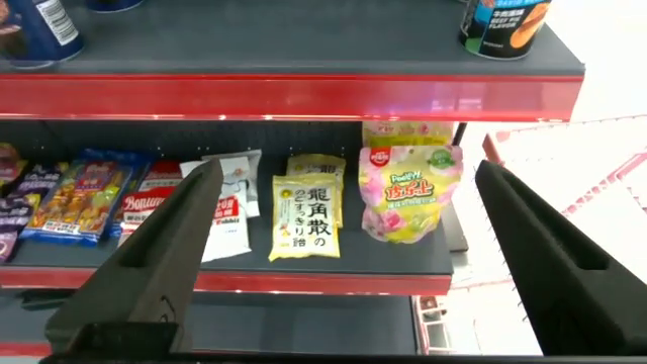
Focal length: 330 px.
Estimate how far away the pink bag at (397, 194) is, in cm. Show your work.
Physical size: about 15.3 cm
Edges: (361, 194), (451, 194)
Apparent size = 451 - 361 = 90 px
Depth = focal length * physical size / apparent size = 330 * 15.3 / 90 = 56.1 cm
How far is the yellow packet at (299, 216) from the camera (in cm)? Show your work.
Physical size: about 11.8 cm
Edges: (274, 218), (333, 215)
Apparent size = sqrt((333 - 274)^2 + (218 - 215)^2) = 59 px
Depth = focal length * physical size / apparent size = 330 * 11.8 / 59 = 66.0 cm
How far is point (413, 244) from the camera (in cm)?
64.5
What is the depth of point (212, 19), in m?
0.350
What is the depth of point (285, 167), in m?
0.758
